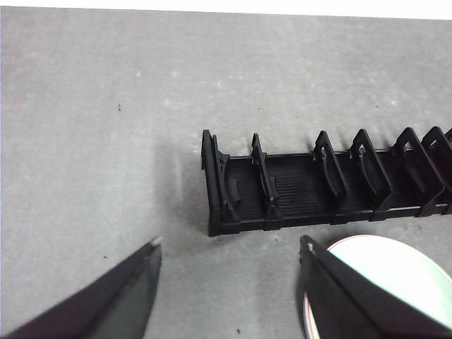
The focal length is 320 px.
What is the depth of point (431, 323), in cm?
7.0
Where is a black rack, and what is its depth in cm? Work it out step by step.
Location: (318, 190)
Edge pixels: (326, 132), (327, 222)
Size in the image = √((327 - 326)² + (222 - 132)²) = 90 px
Actual size ≈ 12.3 cm
Distance from the camera = focal length · actual size / size in the image = 320 · 12.3 / 90 = 43.7 cm
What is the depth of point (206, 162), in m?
0.39
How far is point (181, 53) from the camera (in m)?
0.62
